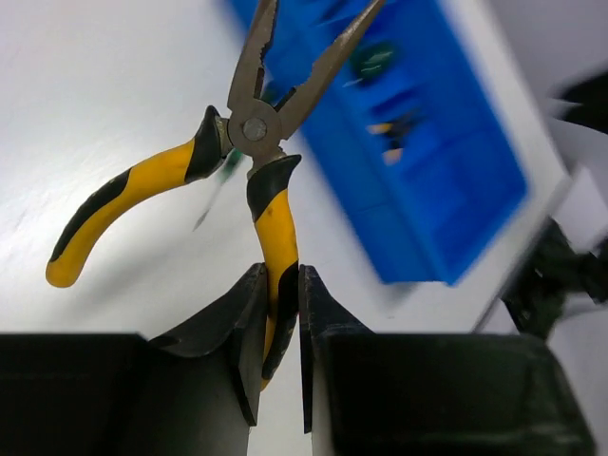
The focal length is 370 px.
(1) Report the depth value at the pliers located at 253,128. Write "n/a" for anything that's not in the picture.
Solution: About 13.2 cm.
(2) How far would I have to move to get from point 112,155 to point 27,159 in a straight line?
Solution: About 5.1 cm.
